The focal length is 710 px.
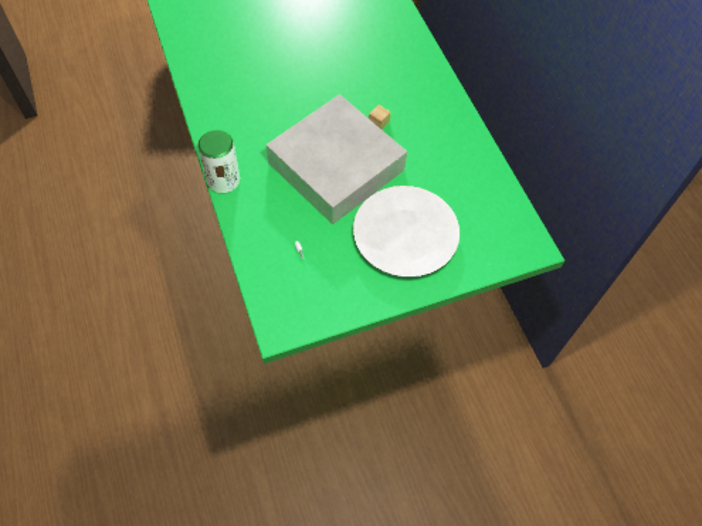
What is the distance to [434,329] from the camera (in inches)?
79.37

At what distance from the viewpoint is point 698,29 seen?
1061 millimetres

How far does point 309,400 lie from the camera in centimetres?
190.7

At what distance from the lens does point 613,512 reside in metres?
1.796

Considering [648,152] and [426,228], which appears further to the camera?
[426,228]

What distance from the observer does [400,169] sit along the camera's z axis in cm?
141.6

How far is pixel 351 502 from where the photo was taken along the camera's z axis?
1786mm

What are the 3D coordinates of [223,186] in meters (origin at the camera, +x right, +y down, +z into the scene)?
(-0.248, -0.149, 1.372)

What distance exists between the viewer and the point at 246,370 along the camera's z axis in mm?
1941

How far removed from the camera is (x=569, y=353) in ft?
6.541

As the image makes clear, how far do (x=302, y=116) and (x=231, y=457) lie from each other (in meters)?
0.898

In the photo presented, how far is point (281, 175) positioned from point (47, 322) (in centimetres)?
98.6

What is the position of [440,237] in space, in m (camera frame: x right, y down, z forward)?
(0.168, -0.048, 1.353)

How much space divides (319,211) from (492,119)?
0.647m

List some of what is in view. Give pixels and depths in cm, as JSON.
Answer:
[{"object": "plate", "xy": [406, 231], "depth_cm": 136.1}, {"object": "can", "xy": [219, 160], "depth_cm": 130.1}, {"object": "box", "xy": [336, 158], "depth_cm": 136.8}]

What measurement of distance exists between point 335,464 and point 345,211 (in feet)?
2.519
